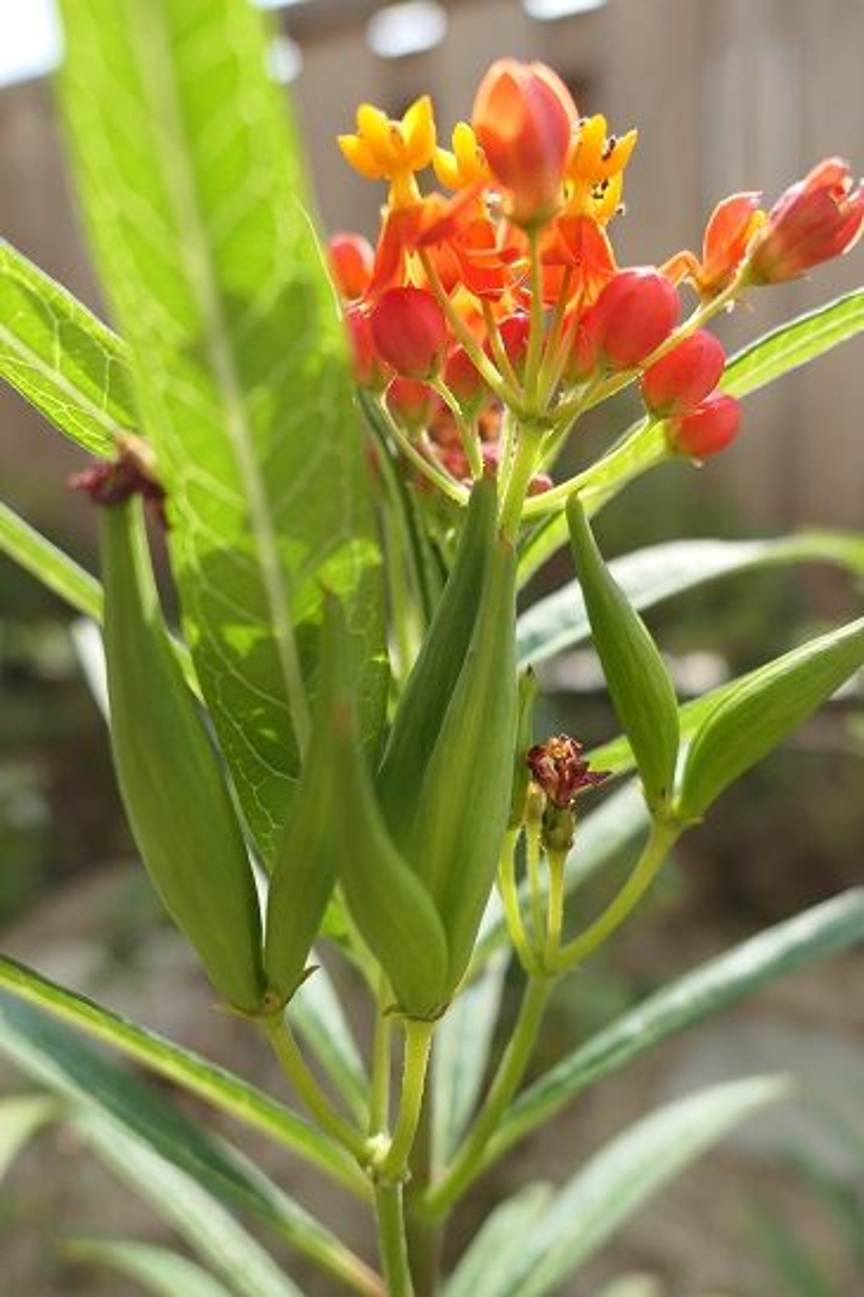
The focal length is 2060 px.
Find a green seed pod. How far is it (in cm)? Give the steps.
Location: (176, 775)
Edges: (100, 510), (242, 1011)
Size in pixels = √((242 − 100)² + (1011 − 510)²) = 521 px
Real size ≈ 4.0 cm
Distance from the camera = focal length × real size / size in pixels = 2060 × 4.0 / 521 = 15.8 cm
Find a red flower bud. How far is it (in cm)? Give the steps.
Location: (526, 136)
Edges: (514, 60), (538, 223)
Size in pixels = √((538 − 514)² + (223 − 60)²) = 165 px
Real size ≈ 1.3 cm
Distance from the camera = focal length × real size / size in pixels = 2060 × 1.3 / 165 = 16.2 cm
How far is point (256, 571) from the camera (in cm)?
15.6
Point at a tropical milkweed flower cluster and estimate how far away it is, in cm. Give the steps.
Location: (547, 287)
Edges: (339, 292), (855, 240)
Size in pixels = √((855 − 339)² + (292 − 240)²) = 519 px
Real size ≈ 4.4 cm
Distance from the camera = focal length × real size / size in pixels = 2060 × 4.4 / 519 = 17.5 cm
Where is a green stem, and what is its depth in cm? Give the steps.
Location: (493, 1099)
Edges: (439, 1215), (550, 978)
Size in pixels = √((550 − 439)² + (1215 − 978)²) = 262 px
Real size ≈ 2.5 cm
Distance from the camera = focal length × real size / size in pixels = 2060 × 2.5 / 262 = 19.7 cm
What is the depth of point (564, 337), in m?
0.176
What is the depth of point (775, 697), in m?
0.177
